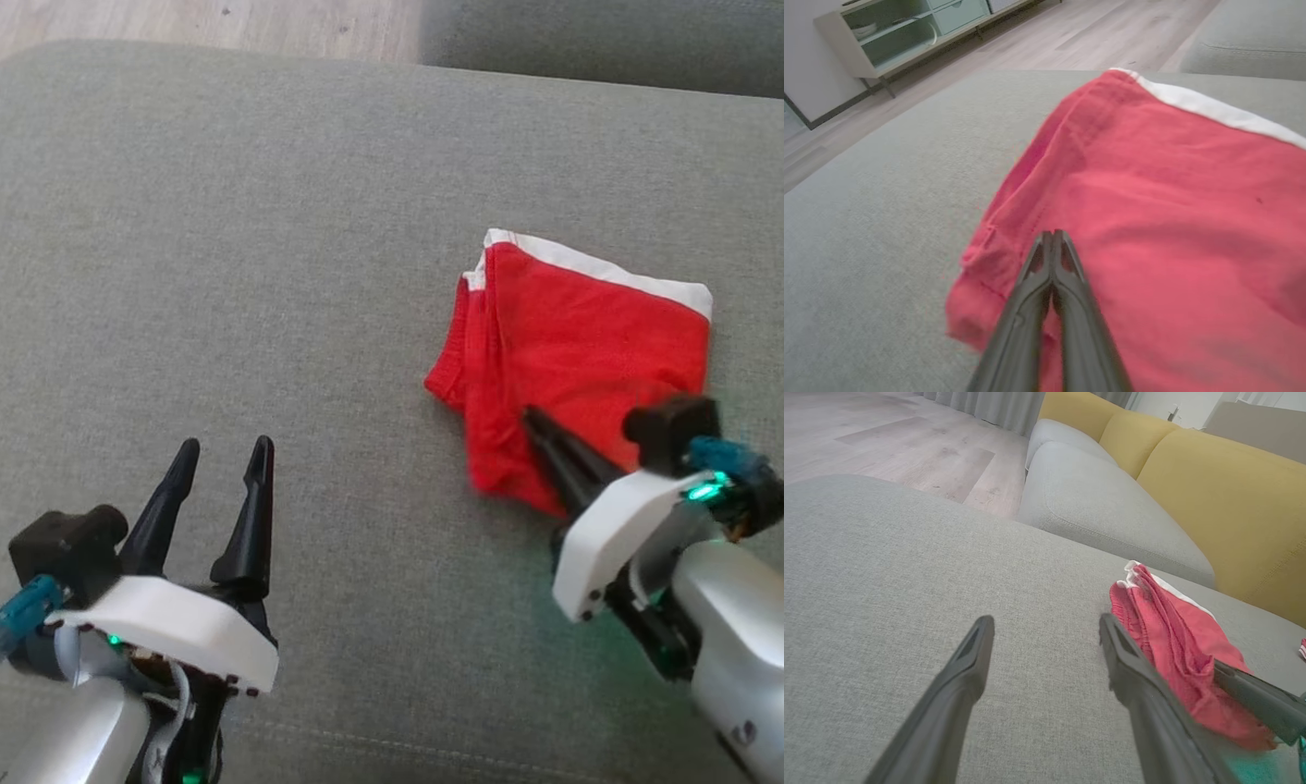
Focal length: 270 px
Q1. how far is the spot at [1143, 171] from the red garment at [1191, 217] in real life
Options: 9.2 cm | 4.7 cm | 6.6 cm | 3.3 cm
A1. 3.3 cm

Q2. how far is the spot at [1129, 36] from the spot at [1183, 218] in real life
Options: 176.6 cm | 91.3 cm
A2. 176.6 cm

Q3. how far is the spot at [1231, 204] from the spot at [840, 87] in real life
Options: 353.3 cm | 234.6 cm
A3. 234.6 cm

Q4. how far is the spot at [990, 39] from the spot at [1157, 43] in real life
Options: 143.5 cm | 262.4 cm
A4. 143.5 cm

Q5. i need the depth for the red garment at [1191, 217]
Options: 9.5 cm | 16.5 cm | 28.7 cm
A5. 9.5 cm

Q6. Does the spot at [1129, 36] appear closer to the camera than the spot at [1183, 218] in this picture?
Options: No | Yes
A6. No

